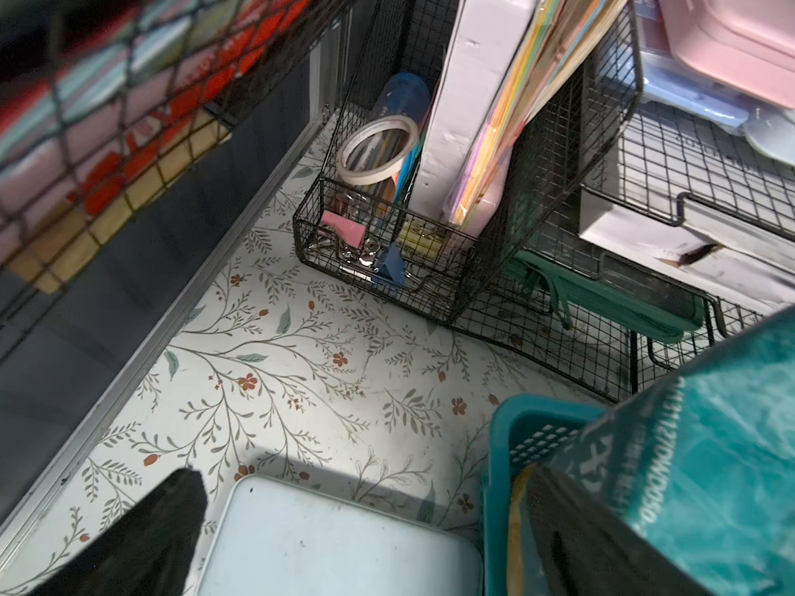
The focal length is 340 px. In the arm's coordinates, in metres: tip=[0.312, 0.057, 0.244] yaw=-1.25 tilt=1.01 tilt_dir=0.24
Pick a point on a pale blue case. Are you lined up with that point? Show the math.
Pale blue case: at (339, 540)
Spot straight below the gripper: (327, 499)
Offset right in the image ≈ 0.010 m
Offset up in the image ≈ -0.026 m
Image right, in the arm's axes = (cos(yaw), sin(yaw)) = (cos(-1.25), sin(-1.25)) = (0.315, -0.949)
Image up, in the arm's axes = (-sin(yaw), cos(yaw)) = (0.949, 0.315)
Move = offset right · image right + offset up · image up = 0.010 · (0.315, -0.949) + (-0.026) · (0.949, 0.315) = (-0.022, -0.018) m
New position = tip + move = (0.312, 0.057) + (-0.022, -0.018) = (0.290, 0.039) m
Length of the move = √((-0.022)² + (-0.018)²) = 0.028 m
Lined up (within 0.02 m)? 0.028 ≥ 0.02, so no
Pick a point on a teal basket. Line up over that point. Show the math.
Teal basket: at (504, 424)
Spot straight below the gripper: (327, 499)
Offset right in the image ≈ 0.118 m
Offset up in the image ≈ 0.041 m
Image right, in the arm's axes = (cos(yaw), sin(yaw)) = (cos(-1.25), sin(-1.25)) = (0.315, -0.949)
Image up, in the arm's axes = (-sin(yaw), cos(yaw)) = (0.949, 0.315)
Move = offset right · image right + offset up · image up = 0.118 · (0.315, -0.949) + 0.041 · (0.949, 0.315) = (0.076, -0.099) m
New position = tip + move = (0.312, 0.057) + (0.076, -0.099) = (0.388, -0.042) m
Length of the move = √(0.076² + (-0.099)²) = 0.125 m
Lined up to begin with (within 0.02 m)? 0.125 ≥ 0.02, so no
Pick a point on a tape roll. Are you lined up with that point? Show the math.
Tape roll: at (379, 150)
Spot straight below the gripper: (327, 499)
Offset right in the image ≈ 0.039 m
Offset up in the image ≈ 0.311 m
Image right, in the arm's axes = (cos(yaw), sin(yaw)) = (cos(-1.25), sin(-1.25)) = (0.315, -0.949)
Image up, in the arm's axes = (-sin(yaw), cos(yaw)) = (0.949, 0.315)
Move = offset right · image right + offset up · image up = 0.039 · (0.315, -0.949) + 0.311 · (0.949, 0.315) = (0.307, 0.061) m
New position = tip + move = (0.312, 0.057) + (0.307, 0.061) = (0.619, 0.118) m
Length of the move = √(0.307² + 0.061²) = 0.313 m
Lined up (within 0.02 m)? 0.313 ≥ 0.02, so no
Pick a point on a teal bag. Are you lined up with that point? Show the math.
Teal bag: at (747, 433)
Spot straight below the gripper: (327, 499)
Offset right in the image ≈ 0.122 m
Offset up in the image ≈ 0.013 m
Image right, in the arm's axes = (cos(yaw), sin(yaw)) = (cos(-1.25), sin(-1.25)) = (0.315, -0.949)
Image up, in the arm's axes = (-sin(yaw), cos(yaw)) = (0.949, 0.315)
Move = offset right · image right + offset up · image up = 0.122 · (0.315, -0.949) + 0.013 · (0.949, 0.315) = (0.051, -0.112) m
New position = tip + move = (0.312, 0.057) + (0.051, -0.112) = (0.363, -0.055) m
Length of the move = √(0.051² + (-0.112)²) = 0.123 m
Lined up (within 0.02 m)? 0.123 ≥ 0.02, so no
